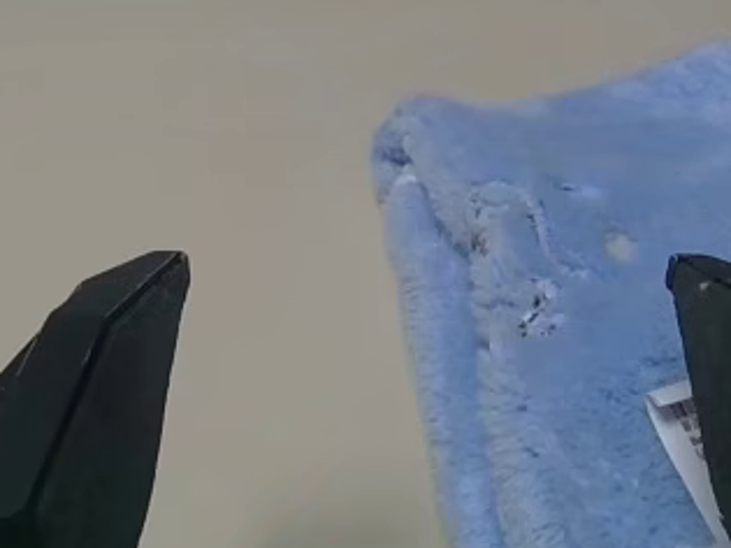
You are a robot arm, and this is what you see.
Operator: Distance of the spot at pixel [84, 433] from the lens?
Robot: 0.092 meters.
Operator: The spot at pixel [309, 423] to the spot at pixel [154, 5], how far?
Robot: 0.295 meters.
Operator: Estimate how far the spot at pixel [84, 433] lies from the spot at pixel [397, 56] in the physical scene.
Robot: 0.285 meters.
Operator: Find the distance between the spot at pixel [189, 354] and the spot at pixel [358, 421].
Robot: 0.047 meters.
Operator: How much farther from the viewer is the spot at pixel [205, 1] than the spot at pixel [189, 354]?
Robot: 0.213 meters.
